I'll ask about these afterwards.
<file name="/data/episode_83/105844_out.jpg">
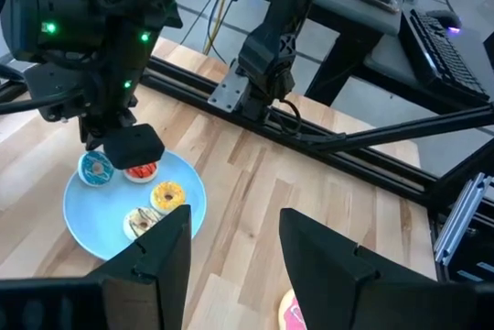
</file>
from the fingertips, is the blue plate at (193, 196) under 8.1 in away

no

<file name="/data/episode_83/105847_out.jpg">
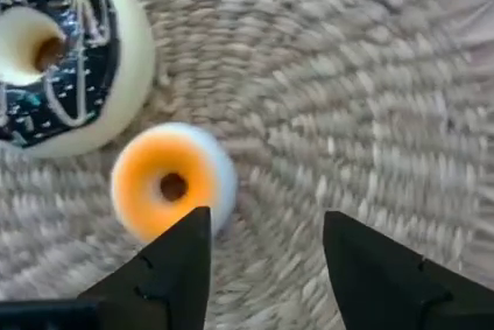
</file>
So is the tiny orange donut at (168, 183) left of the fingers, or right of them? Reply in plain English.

Left, judging by the image.

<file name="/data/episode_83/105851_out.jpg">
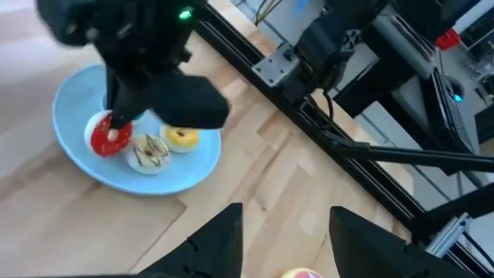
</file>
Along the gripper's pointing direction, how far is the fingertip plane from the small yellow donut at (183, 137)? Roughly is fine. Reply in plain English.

Approx. 10 in.

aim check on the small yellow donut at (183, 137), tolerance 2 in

no

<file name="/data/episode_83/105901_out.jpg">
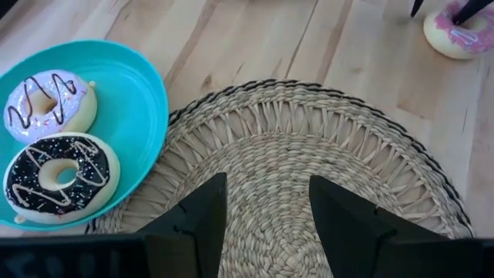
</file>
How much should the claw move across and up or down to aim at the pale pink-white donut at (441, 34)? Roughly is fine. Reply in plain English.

That's 9 in to the right and 3 in up.

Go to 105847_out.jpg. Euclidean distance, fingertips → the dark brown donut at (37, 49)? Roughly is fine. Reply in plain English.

Roughly 5 in.

